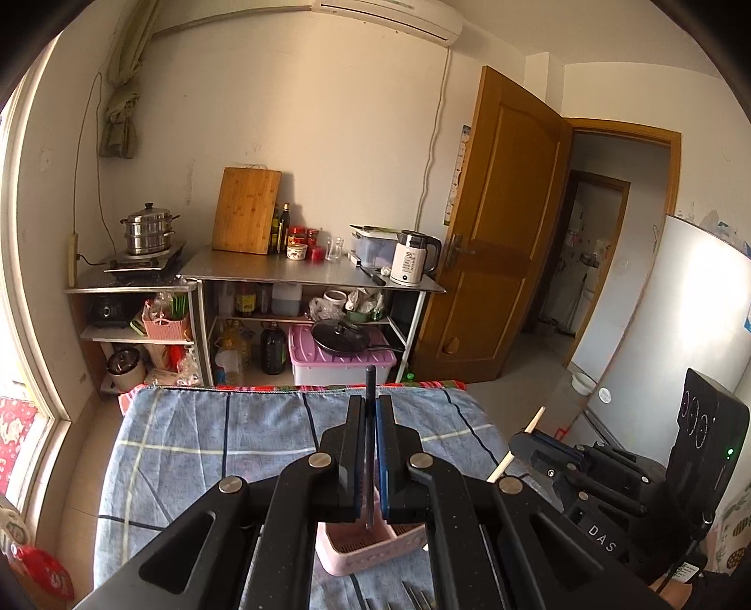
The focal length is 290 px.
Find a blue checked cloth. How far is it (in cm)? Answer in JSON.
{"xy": [178, 439], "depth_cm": 39.6}
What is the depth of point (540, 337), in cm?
303.7
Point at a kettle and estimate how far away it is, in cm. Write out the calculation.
Position in the image: (408, 268)
Edge pixels: (410, 285), (421, 233)
Apparent size = sqrt((421 - 410)^2 + (285 - 233)^2) = 53 px
Real size: about 24.3 cm
Distance = focal length * real size / apparent size = 290 * 24.3 / 53 = 133.0 cm
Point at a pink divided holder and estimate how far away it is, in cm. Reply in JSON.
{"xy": [342, 558], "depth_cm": 23.7}
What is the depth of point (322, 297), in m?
1.619
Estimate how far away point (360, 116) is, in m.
1.233
